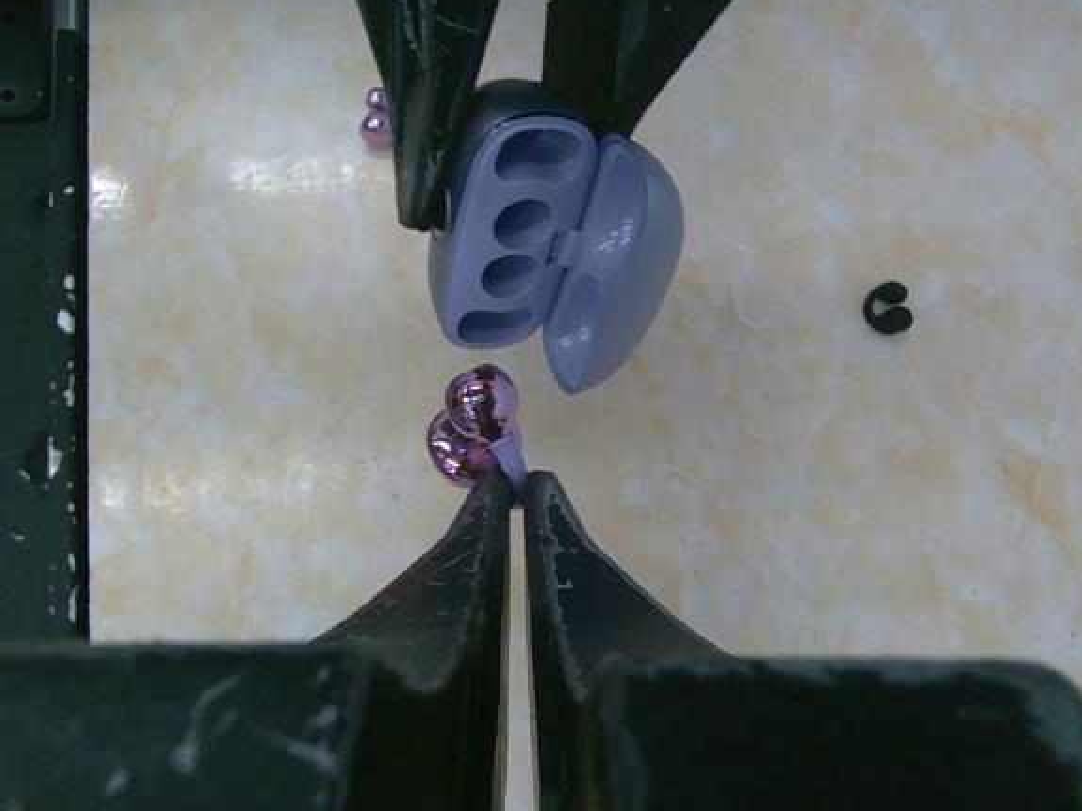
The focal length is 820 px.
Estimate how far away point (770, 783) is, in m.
0.031
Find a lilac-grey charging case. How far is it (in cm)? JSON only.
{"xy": [557, 251], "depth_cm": 18.0}
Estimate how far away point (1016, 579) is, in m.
0.401
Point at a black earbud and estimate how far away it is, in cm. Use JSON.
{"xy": [890, 293], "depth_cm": 41.0}
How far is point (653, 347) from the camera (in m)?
0.399
